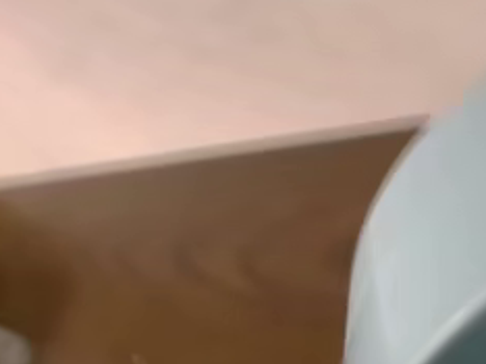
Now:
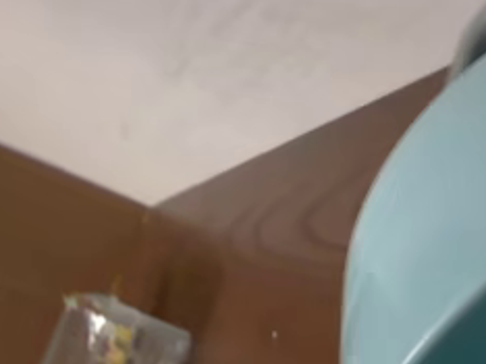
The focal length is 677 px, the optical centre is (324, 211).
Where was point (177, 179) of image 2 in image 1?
[19, 169]
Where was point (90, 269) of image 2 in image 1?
out of view
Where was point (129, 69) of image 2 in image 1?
[6, 58]
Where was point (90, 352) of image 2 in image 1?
out of view
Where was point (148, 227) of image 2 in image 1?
out of view
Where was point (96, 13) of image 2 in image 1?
out of view
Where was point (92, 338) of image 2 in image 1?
out of view
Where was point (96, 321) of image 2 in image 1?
out of view
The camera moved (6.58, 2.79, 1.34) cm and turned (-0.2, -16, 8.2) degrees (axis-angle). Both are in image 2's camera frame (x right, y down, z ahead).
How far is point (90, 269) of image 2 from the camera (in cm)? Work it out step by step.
In image 1: out of view, so can't triangulate
Estimated depth ≈ 121.0 cm
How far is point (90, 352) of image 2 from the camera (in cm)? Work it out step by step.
In image 1: out of view, so can't triangulate
Estimated depth ≈ 85.6 cm
